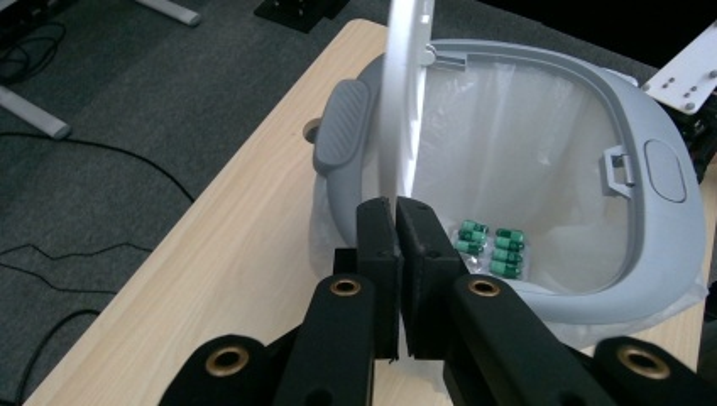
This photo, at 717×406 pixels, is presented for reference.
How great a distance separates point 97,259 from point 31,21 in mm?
1375

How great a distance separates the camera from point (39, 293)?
111.2cm

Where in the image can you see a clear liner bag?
(523, 127)

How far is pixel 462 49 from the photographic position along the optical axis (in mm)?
257

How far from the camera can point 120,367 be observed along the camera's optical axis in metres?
0.398

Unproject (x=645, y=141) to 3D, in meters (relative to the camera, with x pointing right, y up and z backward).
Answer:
(0.172, 0.036, -0.216)

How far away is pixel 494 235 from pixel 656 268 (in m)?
0.110

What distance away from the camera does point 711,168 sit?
491 millimetres

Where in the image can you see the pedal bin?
[668,254]

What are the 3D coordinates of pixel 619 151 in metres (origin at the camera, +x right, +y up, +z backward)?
(0.159, 0.031, -0.219)

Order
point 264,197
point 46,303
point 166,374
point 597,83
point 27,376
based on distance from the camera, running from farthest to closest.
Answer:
point 46,303
point 27,376
point 264,197
point 166,374
point 597,83

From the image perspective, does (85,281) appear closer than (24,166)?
Yes

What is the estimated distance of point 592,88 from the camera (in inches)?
9.62

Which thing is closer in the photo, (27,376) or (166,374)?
(166,374)

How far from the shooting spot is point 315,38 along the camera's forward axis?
5.266 ft

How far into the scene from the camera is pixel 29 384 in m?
0.998

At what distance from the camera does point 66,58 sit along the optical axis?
63.00 inches

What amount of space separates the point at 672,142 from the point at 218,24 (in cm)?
184.1

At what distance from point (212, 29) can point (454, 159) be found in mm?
1719
